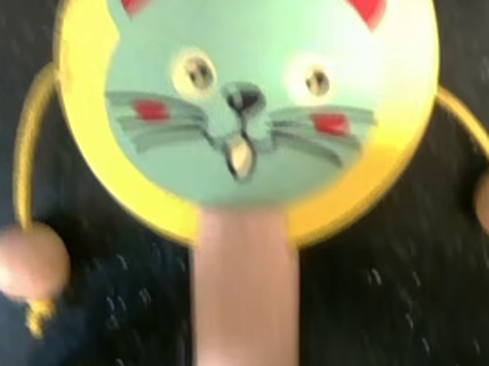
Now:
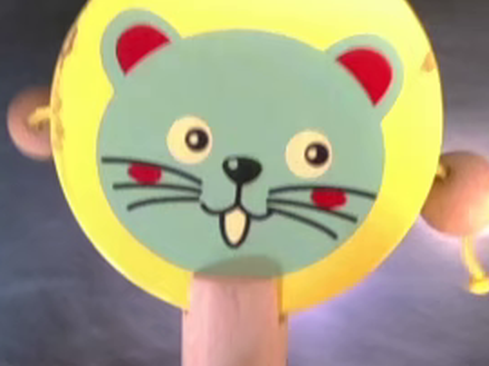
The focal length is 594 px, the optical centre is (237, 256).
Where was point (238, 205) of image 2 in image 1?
moved
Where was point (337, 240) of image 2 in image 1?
moved
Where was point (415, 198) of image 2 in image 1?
moved
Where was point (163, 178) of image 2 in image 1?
moved
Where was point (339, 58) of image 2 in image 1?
moved
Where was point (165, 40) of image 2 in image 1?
moved
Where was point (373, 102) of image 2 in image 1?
moved
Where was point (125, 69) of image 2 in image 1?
moved
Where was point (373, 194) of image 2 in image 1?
moved
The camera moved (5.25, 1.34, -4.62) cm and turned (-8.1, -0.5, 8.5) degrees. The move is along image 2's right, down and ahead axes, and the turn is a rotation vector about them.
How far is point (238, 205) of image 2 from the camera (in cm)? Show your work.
Match in image 1: it moved, so can't triangulate
Depth ~ 8.1 cm
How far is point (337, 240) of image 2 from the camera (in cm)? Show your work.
Match in image 1: it moved, so can't triangulate
Depth ~ 8.2 cm
